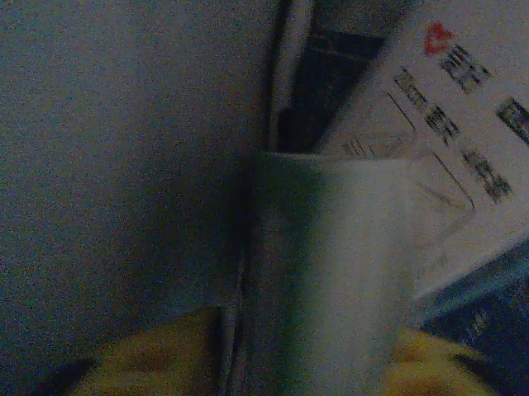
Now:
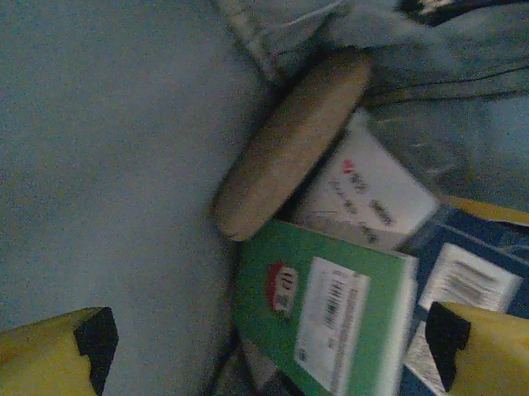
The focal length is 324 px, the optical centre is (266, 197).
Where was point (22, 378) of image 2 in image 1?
on the gripper
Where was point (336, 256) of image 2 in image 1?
moved
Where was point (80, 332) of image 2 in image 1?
on the gripper
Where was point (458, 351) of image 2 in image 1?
on the gripper
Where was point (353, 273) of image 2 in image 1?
moved
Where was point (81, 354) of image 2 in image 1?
on the gripper
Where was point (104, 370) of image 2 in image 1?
on the gripper
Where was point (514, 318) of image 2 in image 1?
on the gripper
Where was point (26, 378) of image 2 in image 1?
on the gripper
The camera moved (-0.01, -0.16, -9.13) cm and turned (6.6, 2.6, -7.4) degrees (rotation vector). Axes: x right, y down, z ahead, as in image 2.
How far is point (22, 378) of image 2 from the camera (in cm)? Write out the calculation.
Match in image 1: it moves with the camera, so can't triangulate
Estimated depth ≈ 6.1 cm
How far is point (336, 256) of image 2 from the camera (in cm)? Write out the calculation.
Match in image 1: it moved, so can't triangulate
Estimated depth ≈ 16.2 cm
